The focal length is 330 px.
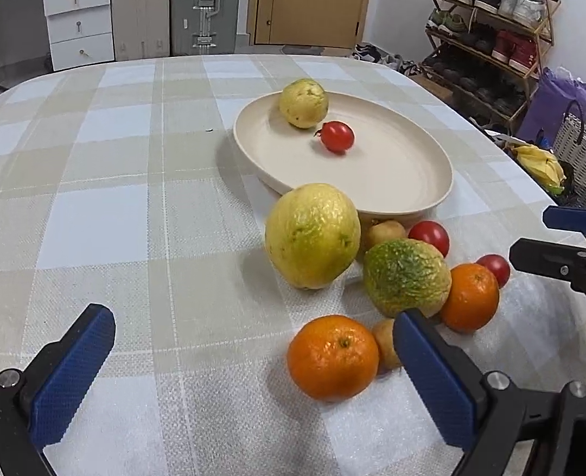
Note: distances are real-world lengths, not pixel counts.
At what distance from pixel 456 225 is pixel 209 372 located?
22.3cm

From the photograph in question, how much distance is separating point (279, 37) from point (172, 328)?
2.414 m

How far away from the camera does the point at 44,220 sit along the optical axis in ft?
0.628

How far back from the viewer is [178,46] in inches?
56.63

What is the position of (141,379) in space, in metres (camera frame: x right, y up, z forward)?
(-0.071, -0.071, 0.140)

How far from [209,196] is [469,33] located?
170.1cm

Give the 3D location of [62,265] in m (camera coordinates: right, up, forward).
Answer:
(-0.142, -0.020, 0.171)

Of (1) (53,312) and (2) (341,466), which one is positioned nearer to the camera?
(2) (341,466)

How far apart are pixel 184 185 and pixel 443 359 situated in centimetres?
21.5

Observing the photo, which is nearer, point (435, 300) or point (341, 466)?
point (341, 466)

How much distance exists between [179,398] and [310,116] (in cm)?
25.6

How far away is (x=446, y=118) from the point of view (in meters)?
0.430

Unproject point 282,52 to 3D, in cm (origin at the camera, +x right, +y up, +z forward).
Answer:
(-4.1, 123.4, 198.7)

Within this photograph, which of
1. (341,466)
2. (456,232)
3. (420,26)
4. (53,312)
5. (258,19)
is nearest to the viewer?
(341,466)

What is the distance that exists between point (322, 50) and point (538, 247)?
2440mm

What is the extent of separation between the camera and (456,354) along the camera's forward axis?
83 millimetres

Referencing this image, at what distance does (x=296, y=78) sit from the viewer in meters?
0.436

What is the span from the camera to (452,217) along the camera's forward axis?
268 millimetres

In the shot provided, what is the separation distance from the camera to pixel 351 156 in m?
0.300

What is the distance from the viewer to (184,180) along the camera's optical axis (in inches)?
9.67

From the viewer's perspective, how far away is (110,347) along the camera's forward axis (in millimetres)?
101

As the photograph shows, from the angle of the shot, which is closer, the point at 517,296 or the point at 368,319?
the point at 368,319

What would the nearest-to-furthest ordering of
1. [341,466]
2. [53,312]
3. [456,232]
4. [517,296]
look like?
[341,466], [53,312], [517,296], [456,232]
